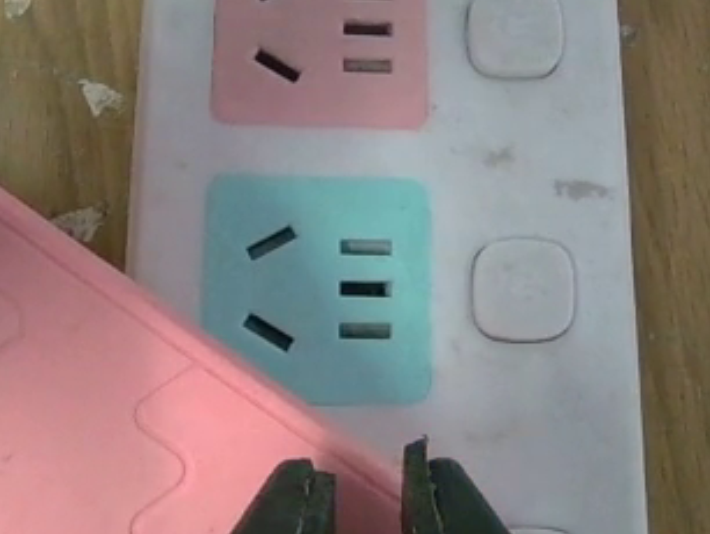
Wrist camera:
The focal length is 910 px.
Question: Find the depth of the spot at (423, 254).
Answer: 5.4 inches

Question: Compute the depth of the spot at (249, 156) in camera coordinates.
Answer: 5.4 inches

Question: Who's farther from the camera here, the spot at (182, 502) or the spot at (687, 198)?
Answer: The spot at (687, 198)

